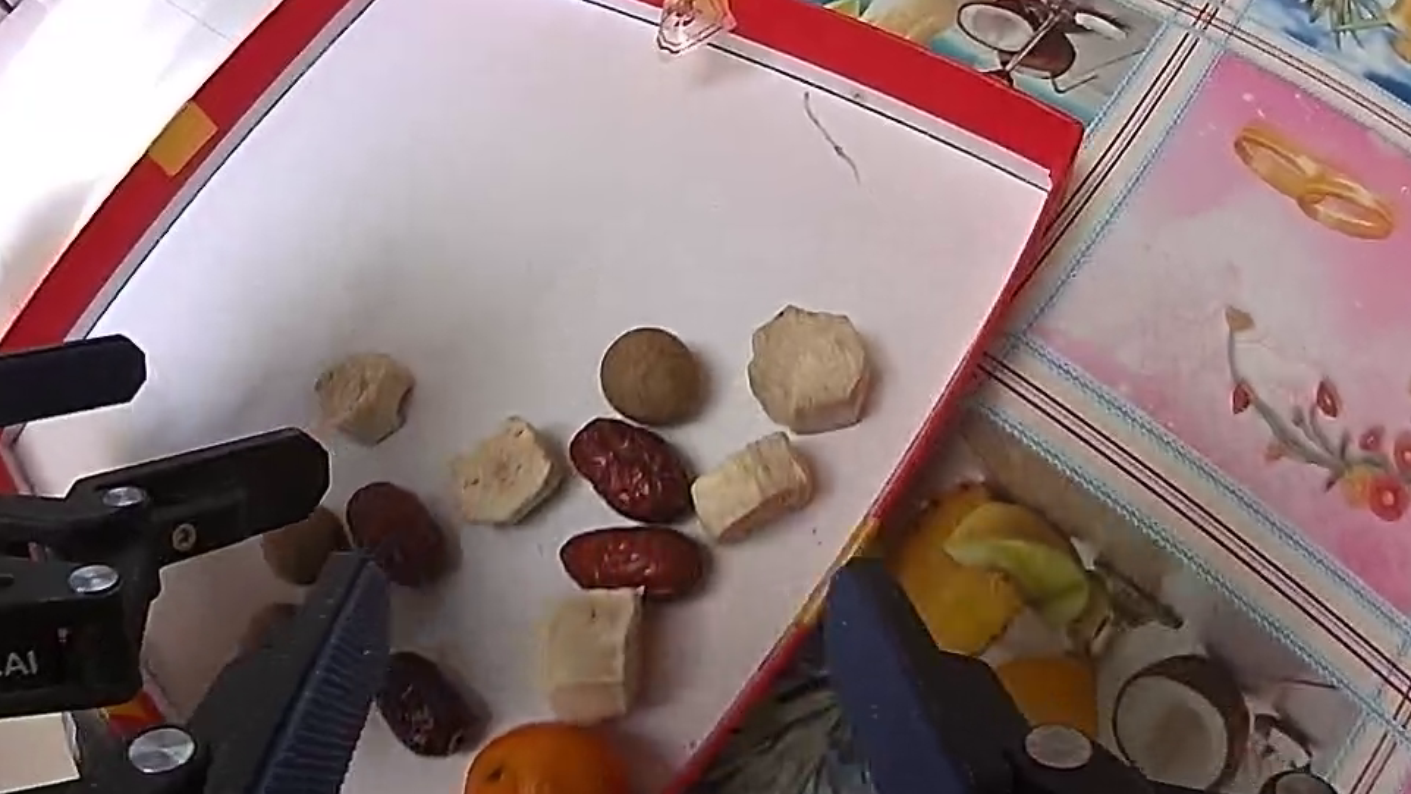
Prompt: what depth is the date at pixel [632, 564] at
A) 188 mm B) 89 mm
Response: A

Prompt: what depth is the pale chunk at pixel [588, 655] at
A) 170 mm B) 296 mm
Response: A

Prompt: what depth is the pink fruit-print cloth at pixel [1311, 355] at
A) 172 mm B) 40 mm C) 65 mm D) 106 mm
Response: A

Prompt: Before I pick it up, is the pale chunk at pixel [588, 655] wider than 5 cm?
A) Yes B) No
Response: B

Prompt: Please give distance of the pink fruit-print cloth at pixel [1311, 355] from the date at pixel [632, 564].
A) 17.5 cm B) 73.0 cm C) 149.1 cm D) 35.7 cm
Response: A

